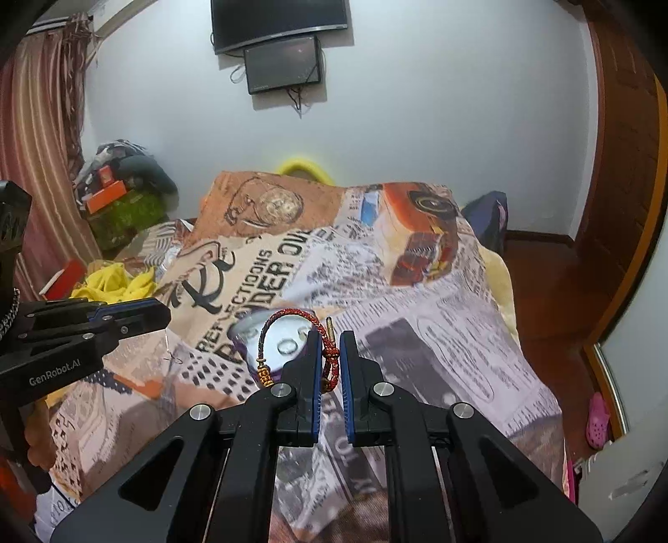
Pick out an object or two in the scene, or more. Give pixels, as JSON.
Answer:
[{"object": "red braided bracelet", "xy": [292, 322]}]

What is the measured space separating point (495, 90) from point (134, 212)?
228.8 centimetres

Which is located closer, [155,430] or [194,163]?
[155,430]

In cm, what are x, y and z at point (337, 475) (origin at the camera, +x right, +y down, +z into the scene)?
(1.0, 15.7, 15.9)

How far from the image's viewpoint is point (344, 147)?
1.294m

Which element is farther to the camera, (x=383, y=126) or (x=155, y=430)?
(x=383, y=126)

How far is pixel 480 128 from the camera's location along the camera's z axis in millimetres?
1084

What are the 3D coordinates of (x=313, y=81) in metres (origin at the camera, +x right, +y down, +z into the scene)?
(-0.058, -0.974, 1.022)

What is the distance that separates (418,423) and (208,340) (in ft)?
0.981

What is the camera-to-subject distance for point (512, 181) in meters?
1.229

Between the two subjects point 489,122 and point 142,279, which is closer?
point 142,279

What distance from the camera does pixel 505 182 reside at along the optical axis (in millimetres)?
1250

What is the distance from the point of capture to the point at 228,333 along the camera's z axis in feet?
1.022

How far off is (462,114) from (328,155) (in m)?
0.809

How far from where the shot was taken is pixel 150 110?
116.2cm

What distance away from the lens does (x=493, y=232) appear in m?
1.142

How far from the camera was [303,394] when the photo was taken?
3.06 inches

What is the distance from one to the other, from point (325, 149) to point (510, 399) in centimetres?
141.0
